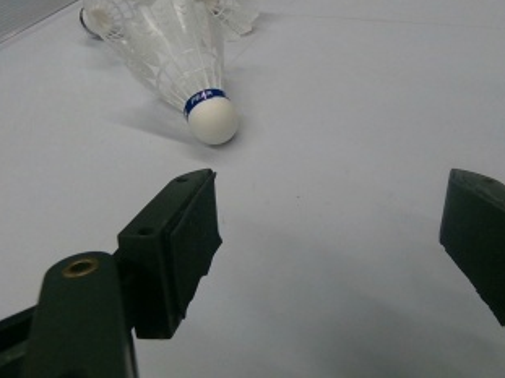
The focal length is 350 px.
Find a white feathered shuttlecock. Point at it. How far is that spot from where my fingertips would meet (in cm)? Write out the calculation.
Where the fingertips would meet: pixel (329, 203), depth ≈ 11.2 cm
White feathered shuttlecock: pixel (166, 41), depth ≈ 18.7 cm
Ahead = object depth - fingertip depth = 18.7 - 11.2 = 7.5 cm
Right of the fingertips ≈ -8.0 cm
Down from the fingertips ≈ -8.2 cm
Straight-line distance = √(ahead² + right² + down²) = √(7.5² + (-8.0)² + (-8.2)²) = 13.7 cm
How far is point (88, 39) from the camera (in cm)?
31.3
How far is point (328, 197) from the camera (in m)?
0.160
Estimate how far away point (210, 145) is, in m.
0.194
